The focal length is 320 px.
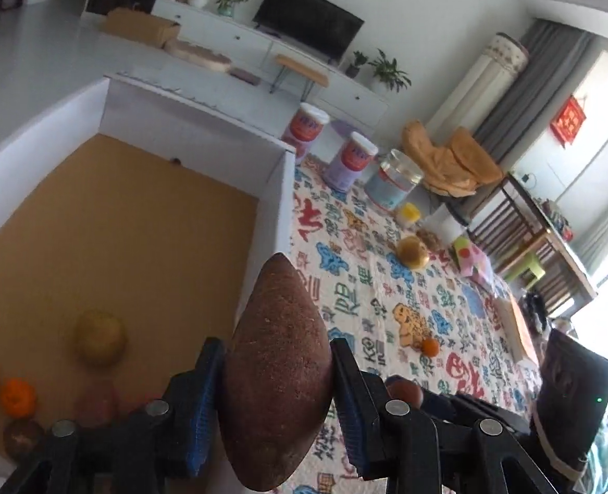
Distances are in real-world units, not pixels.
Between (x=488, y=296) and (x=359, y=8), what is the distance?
2637 millimetres

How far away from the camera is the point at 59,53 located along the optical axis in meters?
1.441

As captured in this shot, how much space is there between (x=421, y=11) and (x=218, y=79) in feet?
6.241

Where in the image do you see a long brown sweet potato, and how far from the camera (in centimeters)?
[276, 388], 8.7 centimeters

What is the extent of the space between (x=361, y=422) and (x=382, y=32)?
307.3cm

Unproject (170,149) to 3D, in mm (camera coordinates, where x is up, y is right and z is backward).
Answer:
(146, -193, -431)

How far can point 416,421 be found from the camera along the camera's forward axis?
70 mm

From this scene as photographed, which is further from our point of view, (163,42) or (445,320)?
(163,42)

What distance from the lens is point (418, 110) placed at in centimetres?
278.2

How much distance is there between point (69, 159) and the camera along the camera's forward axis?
33.8cm

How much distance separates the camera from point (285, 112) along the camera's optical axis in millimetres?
2270

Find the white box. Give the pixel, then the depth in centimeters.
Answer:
[278, 211], 34.0 centimeters

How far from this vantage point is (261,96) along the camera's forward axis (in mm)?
2274

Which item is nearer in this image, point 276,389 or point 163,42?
point 276,389

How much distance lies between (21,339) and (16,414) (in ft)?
0.242

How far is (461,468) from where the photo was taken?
0.063 metres

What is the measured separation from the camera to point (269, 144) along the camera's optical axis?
434mm

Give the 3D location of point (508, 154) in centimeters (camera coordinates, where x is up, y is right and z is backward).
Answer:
(79.4, 174.5, -224.9)

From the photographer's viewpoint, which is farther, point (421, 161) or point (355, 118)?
point (355, 118)
